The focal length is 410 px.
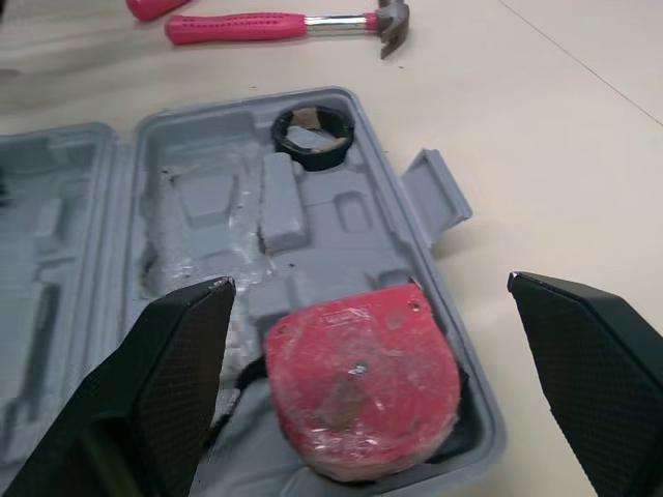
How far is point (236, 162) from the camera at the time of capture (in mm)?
216

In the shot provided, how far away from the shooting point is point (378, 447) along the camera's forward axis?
11.6cm

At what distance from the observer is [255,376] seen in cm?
14.4

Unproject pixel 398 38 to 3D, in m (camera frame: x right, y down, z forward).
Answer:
(0.048, -0.154, 0.304)

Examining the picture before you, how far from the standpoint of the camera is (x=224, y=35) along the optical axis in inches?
12.44

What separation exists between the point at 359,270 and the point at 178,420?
0.354 feet

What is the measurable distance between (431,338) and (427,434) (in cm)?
3.2

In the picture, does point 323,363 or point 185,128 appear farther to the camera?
point 185,128

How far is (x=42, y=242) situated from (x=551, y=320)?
0.680 feet

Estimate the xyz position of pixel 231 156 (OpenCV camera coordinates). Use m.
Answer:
(-0.055, -0.048, 0.219)

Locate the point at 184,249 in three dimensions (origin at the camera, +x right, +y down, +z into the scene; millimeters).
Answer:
(-67, 1, 184)

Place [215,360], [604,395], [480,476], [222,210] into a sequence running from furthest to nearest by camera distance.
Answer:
1. [222,210]
2. [480,476]
3. [215,360]
4. [604,395]

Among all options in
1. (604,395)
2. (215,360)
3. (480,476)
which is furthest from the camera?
(480,476)

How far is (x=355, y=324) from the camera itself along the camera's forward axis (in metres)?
0.14

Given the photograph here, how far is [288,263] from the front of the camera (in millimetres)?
176

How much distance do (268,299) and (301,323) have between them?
0.02 meters

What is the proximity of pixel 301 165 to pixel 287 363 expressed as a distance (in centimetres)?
11.1

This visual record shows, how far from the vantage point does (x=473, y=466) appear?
116 millimetres

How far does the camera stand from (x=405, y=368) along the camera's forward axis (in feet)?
0.43

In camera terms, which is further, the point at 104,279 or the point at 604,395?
the point at 104,279

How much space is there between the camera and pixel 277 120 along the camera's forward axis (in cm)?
22.7

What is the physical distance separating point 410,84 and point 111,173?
19.0 cm
